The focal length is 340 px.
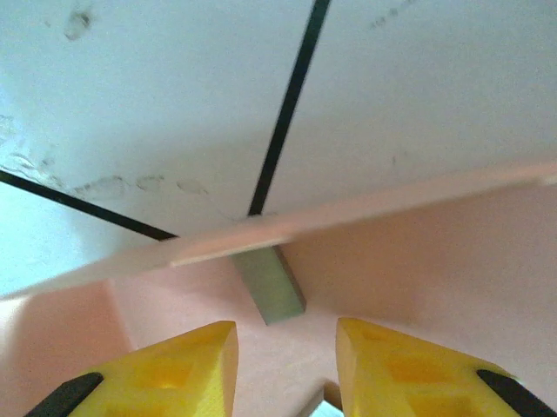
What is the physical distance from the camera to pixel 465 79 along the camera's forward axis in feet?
0.27

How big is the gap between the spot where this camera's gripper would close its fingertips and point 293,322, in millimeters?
12

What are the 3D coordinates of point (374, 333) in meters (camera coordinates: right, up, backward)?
(0.022, -0.028, -0.079)

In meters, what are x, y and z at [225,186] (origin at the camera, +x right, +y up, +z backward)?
(-0.015, 0.007, -0.100)

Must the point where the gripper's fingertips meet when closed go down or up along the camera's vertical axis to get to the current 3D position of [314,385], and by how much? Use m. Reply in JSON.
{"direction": "down", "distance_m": 0.021}

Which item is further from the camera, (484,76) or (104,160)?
(104,160)

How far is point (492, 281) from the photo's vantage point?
0.09m

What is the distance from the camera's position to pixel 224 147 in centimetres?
9.7

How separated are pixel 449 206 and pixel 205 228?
0.07m

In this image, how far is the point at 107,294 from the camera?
0.367 feet

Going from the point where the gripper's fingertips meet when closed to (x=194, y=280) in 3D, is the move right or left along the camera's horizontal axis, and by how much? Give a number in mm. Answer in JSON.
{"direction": "left", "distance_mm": 28}

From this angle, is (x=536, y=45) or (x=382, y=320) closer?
(x=536, y=45)

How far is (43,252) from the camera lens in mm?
116

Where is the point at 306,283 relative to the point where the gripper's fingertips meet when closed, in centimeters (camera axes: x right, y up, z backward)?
(0.6, 1.3, -0.8)

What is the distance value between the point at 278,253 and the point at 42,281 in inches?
3.38

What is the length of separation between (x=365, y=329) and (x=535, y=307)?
5.1 cm

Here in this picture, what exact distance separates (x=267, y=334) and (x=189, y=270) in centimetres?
3.1

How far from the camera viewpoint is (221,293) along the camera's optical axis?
105 mm

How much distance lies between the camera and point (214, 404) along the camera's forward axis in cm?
6.8

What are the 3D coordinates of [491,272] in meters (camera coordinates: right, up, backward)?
(0.058, -0.016, -0.092)

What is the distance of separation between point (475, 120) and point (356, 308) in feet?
0.20

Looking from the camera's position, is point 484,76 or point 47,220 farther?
point 47,220

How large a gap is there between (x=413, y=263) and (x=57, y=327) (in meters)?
0.12

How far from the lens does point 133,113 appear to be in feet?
0.32

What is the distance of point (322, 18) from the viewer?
0.08 meters
